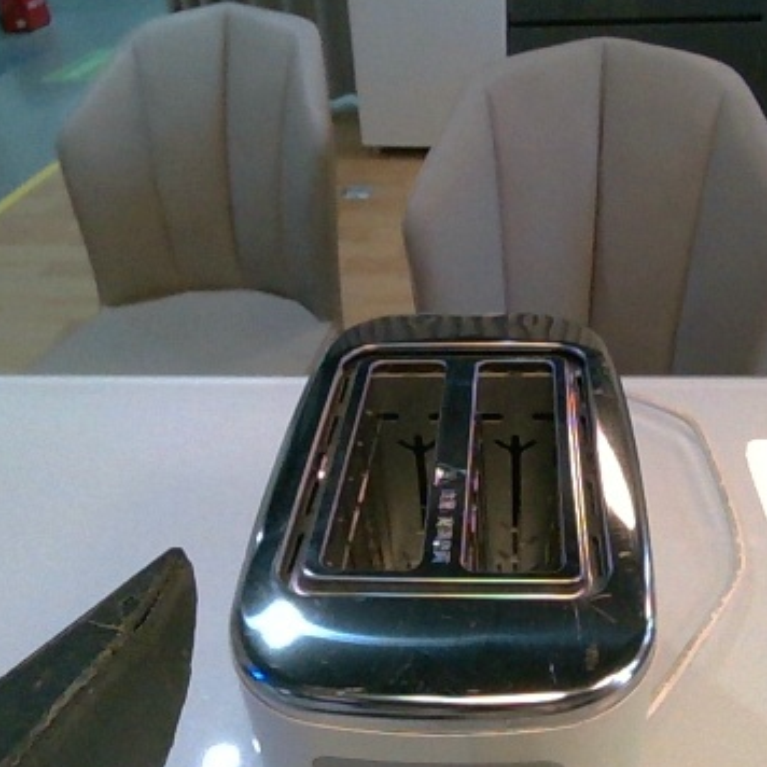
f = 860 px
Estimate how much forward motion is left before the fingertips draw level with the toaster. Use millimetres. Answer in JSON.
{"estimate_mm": 143}
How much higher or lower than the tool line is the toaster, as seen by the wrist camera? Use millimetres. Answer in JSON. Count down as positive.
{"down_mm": 139}
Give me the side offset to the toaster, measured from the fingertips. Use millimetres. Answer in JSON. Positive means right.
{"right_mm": -19}
